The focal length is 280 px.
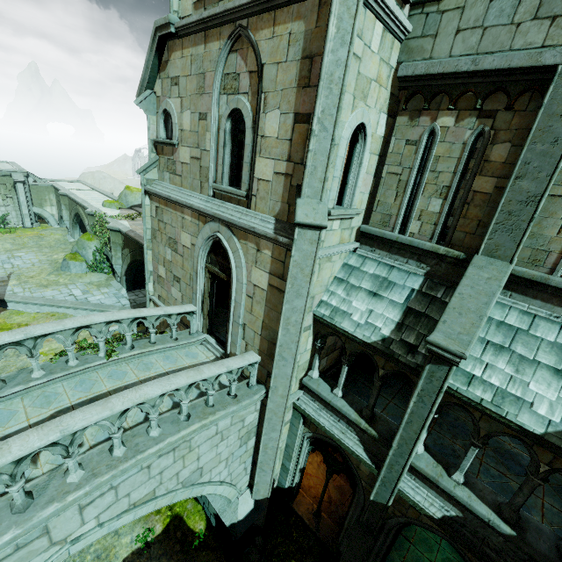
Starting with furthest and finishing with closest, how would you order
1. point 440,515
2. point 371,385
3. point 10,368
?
point 10,368 > point 371,385 > point 440,515

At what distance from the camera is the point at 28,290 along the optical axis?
2014 centimetres

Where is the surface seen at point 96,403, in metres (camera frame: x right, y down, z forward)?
(-3.12, 2.07, 4.75)

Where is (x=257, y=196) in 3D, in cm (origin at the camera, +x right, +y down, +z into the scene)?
(-58, -211, 698)

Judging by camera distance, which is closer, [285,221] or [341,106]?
[341,106]

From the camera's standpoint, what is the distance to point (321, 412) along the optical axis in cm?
848

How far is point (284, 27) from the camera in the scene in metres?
5.57

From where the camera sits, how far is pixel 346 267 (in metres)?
7.93

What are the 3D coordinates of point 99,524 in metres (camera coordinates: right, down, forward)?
(-3.40, 4.57, 5.27)

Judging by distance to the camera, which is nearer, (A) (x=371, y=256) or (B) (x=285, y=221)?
(B) (x=285, y=221)

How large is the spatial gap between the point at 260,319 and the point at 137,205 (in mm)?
24861

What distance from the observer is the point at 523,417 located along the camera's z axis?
500cm

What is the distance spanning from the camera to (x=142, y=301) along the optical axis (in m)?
20.9

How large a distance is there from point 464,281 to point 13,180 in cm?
4092

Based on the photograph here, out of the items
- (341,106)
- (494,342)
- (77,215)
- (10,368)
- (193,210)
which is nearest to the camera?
(341,106)

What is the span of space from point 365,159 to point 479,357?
16.6 feet

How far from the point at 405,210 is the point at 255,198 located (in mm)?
3786

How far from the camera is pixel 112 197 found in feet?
98.0

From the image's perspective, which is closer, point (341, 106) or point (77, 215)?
point (341, 106)

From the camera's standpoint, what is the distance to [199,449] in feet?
22.1

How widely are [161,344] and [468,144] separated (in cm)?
941

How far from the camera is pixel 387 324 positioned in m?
6.74

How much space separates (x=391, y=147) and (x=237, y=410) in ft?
24.9
